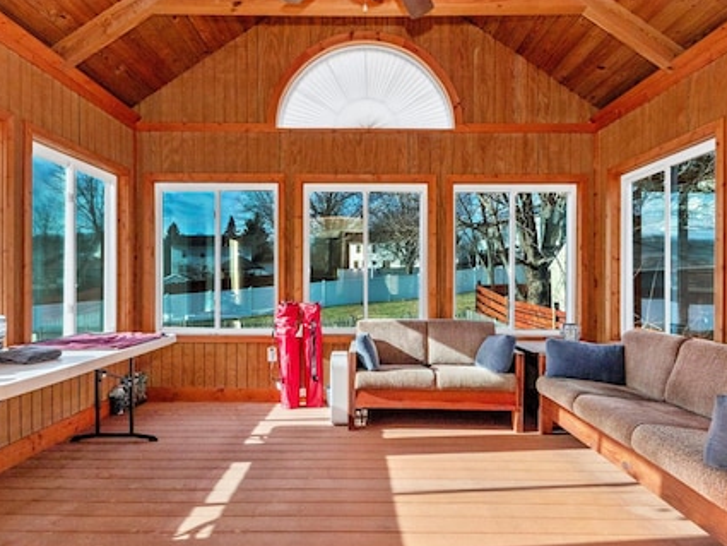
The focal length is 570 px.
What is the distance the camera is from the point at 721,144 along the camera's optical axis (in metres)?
4.16

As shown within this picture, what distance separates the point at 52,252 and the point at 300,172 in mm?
2561

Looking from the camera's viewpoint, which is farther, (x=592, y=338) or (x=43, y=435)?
(x=592, y=338)

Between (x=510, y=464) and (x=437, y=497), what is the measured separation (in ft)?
2.74

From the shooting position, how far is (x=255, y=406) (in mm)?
5682

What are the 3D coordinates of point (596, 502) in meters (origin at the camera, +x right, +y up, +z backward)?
(1.32, -1.30, -3.23)

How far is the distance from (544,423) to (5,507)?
3811mm

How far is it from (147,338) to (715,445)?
12.5ft

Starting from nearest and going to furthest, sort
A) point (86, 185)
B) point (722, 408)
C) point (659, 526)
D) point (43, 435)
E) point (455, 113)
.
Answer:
point (722, 408) < point (659, 526) < point (43, 435) < point (86, 185) < point (455, 113)

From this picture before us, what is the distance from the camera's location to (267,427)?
486 cm

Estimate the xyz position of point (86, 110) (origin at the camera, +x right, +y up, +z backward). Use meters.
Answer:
(-2.46, 1.44, -5.00)

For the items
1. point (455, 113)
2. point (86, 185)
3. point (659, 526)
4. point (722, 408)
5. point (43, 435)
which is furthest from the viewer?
point (455, 113)

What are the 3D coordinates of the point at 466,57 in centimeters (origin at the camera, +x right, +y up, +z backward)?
(109, 231, -618)

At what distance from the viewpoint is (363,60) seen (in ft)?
20.5

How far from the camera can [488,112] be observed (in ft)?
20.2

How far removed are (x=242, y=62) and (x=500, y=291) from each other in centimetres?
373

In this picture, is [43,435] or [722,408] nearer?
[722,408]

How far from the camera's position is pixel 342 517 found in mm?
2976

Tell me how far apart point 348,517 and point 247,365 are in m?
3.25

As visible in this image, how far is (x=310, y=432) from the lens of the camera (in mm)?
4690

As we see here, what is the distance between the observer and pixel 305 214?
239 inches

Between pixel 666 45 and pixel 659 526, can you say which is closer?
pixel 659 526

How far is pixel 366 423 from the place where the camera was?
193 inches
